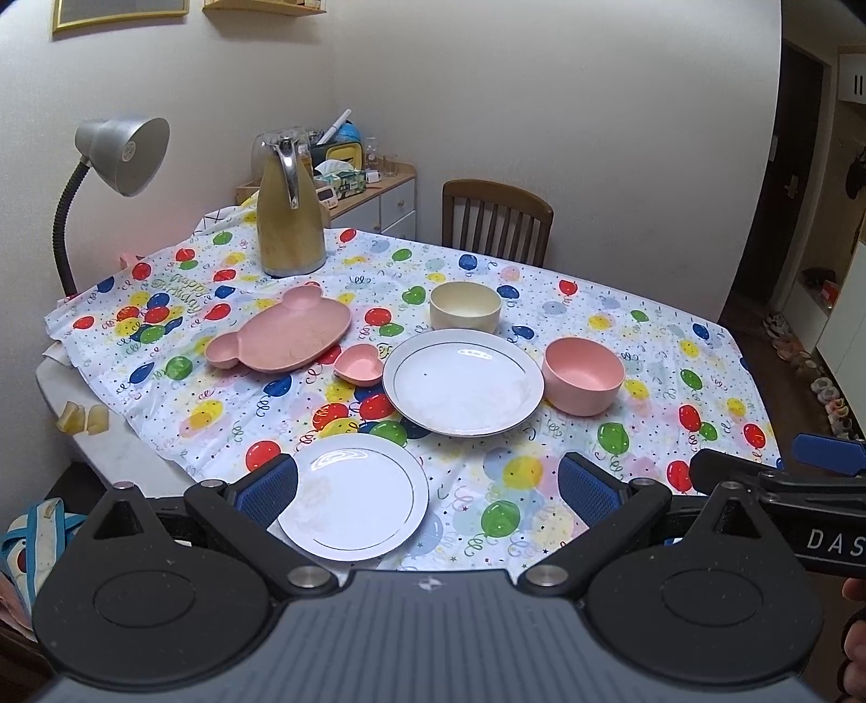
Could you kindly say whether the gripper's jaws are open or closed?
The gripper's jaws are open.
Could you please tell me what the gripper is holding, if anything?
The gripper isn't holding anything.
I need the width of the large white plate seen at (x=463, y=382). [centimetres]
I'd put it at 19.7 cm.
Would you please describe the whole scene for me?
A table covered with a balloon-patterned cloth stands in a room with plain, light walls. On it are white plates, pink dishes, bowls and a tall gold-coloured jug, with a grey lamp at the left. A wooden chair and a cabinet with drawers are behind the table, and shoes lie on the floor near a dark door at the right.
